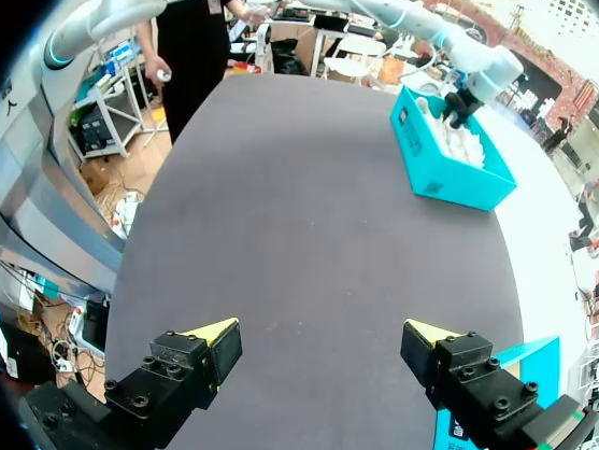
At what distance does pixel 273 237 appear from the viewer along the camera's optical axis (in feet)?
1.373

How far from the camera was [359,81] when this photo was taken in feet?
6.504

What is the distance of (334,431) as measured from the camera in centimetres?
24.7

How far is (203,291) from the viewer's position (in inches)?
14.04

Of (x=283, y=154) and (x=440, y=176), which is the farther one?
(x=283, y=154)

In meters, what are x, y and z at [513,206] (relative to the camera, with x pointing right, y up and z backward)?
(0.786, 0.091, -0.558)

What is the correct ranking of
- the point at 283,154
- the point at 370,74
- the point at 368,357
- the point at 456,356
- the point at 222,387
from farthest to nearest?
the point at 370,74, the point at 283,154, the point at 368,357, the point at 222,387, the point at 456,356

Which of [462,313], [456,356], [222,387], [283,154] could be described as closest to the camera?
[456,356]

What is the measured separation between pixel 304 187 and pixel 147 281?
0.377 m

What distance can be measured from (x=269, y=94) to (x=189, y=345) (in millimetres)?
804

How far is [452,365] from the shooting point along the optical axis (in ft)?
0.177

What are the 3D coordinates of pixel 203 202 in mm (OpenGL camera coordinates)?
(-203, 48, -448)

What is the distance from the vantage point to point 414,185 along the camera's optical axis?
0.507 metres

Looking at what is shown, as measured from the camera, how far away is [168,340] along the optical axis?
0.228 feet

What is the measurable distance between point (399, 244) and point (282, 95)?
2.031ft

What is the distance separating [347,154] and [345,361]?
47.1cm

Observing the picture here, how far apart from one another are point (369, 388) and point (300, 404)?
0.117 metres

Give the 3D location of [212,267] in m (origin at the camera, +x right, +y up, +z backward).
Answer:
(-0.157, -0.073, -0.379)

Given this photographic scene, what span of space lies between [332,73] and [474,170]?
2.193m

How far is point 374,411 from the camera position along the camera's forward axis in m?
0.264

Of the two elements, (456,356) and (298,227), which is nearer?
(456,356)

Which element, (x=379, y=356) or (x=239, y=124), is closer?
(x=379, y=356)

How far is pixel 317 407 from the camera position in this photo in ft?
0.887
